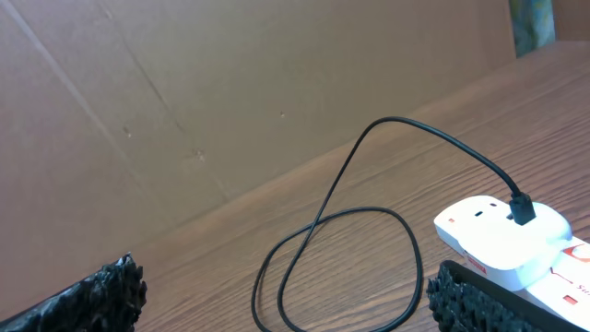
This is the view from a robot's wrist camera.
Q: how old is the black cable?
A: Can't tell the cable's age from a photo.
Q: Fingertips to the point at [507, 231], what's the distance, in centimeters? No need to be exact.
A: 20 centimetres
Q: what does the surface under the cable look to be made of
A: Wood, or a wood-look laminate
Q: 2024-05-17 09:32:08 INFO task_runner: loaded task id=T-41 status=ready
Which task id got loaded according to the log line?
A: The loaded task id is T-41.
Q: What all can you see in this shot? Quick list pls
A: A black cable plugged into a white device, a wooden surface, a brown panel behind it, and two dark textured gripper fingers at the bottom edge.
